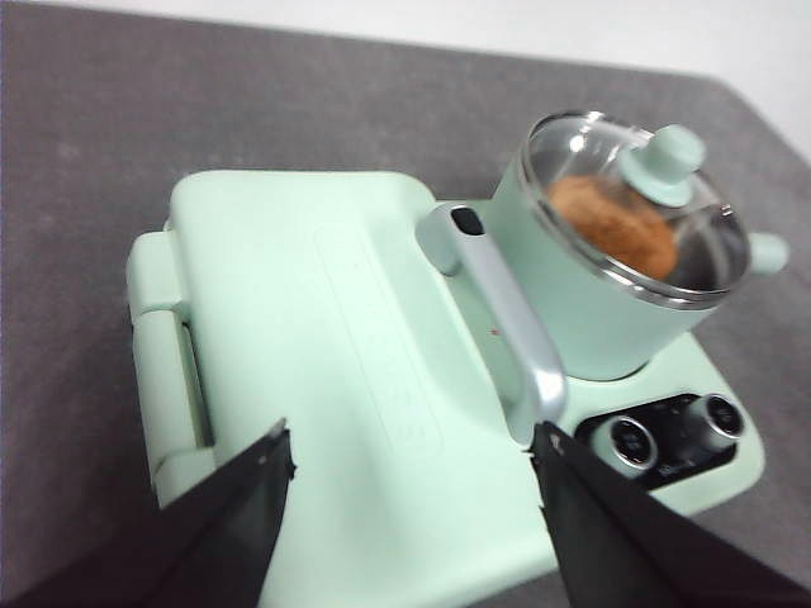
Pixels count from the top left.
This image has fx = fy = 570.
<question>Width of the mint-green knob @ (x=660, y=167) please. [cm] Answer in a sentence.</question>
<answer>The mint-green knob @ (x=660, y=167) has a width of 4.2 cm.</answer>
